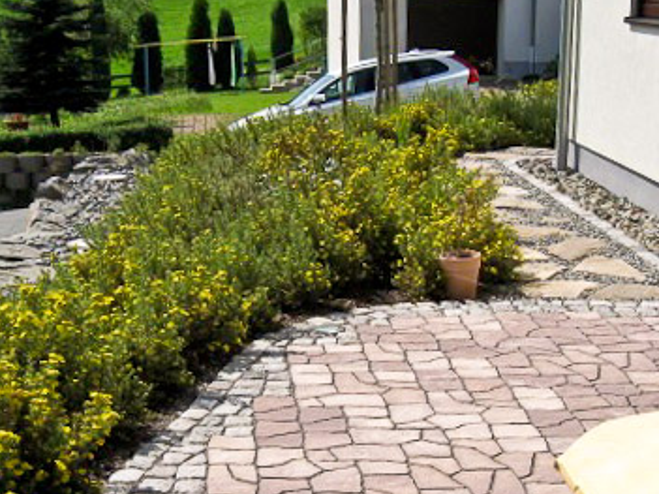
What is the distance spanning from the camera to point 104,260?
713 centimetres

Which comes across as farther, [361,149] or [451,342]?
[361,149]

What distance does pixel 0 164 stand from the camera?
75.1 ft

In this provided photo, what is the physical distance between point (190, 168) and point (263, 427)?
196 inches

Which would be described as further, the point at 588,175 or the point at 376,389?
the point at 588,175

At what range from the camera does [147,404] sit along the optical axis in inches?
226

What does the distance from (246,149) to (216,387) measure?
521 centimetres

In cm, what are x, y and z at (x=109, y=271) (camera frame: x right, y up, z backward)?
(-130, -14, -709)

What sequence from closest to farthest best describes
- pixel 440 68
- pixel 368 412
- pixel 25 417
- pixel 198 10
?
pixel 25 417 → pixel 368 412 → pixel 440 68 → pixel 198 10

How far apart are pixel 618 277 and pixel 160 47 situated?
136ft

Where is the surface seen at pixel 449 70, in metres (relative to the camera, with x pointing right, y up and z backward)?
(1.82, 2.68, -18.45)

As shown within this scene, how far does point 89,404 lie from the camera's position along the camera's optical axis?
504 cm

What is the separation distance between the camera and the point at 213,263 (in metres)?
7.11

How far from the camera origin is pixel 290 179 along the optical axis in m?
9.21

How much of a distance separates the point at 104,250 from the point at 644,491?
18.3ft

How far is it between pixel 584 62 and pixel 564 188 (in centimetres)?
121

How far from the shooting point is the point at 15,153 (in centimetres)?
2391

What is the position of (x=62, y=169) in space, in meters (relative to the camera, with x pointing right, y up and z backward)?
(-5.05, 1.46, -22.65)

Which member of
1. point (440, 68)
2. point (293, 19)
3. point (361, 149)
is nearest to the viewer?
point (361, 149)

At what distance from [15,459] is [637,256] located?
17.7 feet

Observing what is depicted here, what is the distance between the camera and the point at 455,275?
7599 millimetres

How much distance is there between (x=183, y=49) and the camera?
53.6 m
